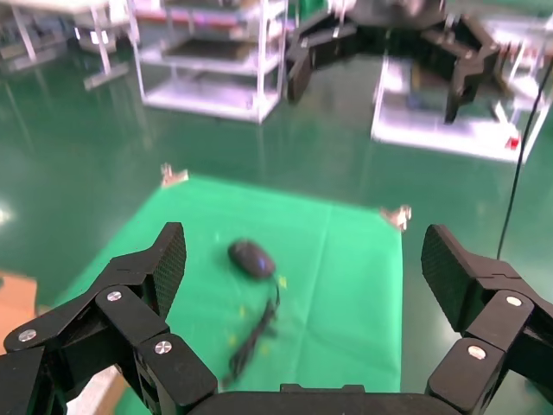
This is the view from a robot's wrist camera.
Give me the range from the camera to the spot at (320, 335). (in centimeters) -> 55.8 centimeters
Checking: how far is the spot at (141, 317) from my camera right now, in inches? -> 3.8 inches
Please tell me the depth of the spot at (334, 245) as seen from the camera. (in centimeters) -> 69.2 centimeters
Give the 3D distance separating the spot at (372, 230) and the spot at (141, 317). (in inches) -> 26.0 inches
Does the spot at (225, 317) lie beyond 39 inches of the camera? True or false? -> False
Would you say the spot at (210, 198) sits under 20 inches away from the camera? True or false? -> False
